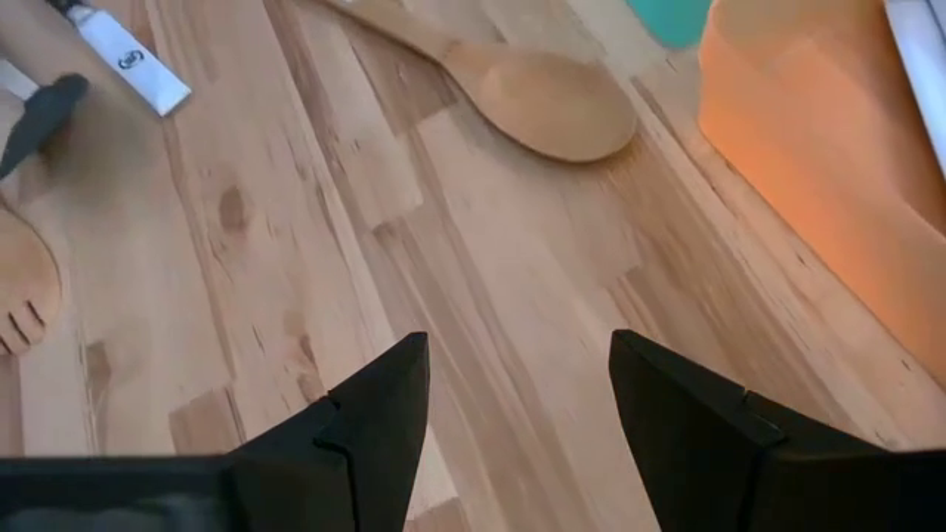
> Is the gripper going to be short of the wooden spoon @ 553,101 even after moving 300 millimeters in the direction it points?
No.
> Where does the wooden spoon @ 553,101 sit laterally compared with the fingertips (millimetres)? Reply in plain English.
Best guess: 28 millimeters to the right.
